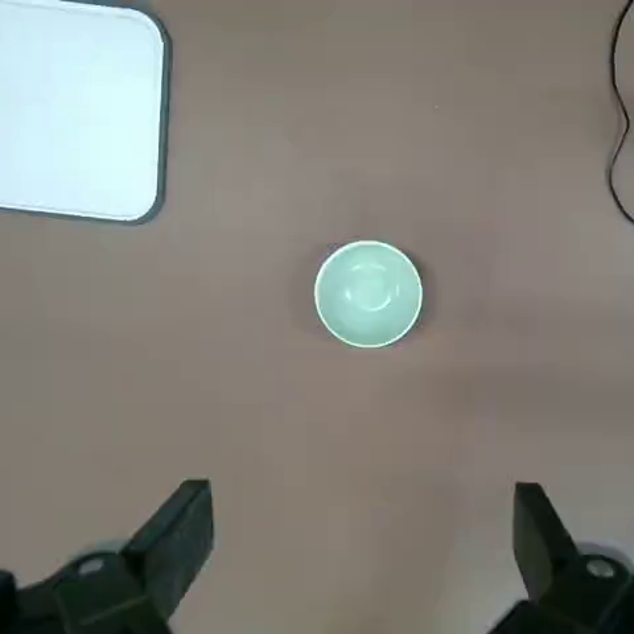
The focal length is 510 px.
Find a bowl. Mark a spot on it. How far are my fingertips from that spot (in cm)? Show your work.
Where the fingertips would meet: at (366, 490), depth: about 15.6 cm
Bowl: at (367, 295), depth: about 62.3 cm
Ahead = object depth - fingertip depth = 62.3 - 15.6 = 46.7 cm
Right of the fingertips: about -2.2 cm
Down from the fingertips: about -8.6 cm
Distance = sqrt(ahead^2 + right^2 + down^2) = sqrt(46.7^2 + (-2.2)^2 + (-8.6)^2) = 47.5 cm
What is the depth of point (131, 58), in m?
0.591
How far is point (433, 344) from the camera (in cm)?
64.0
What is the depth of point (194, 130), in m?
0.607
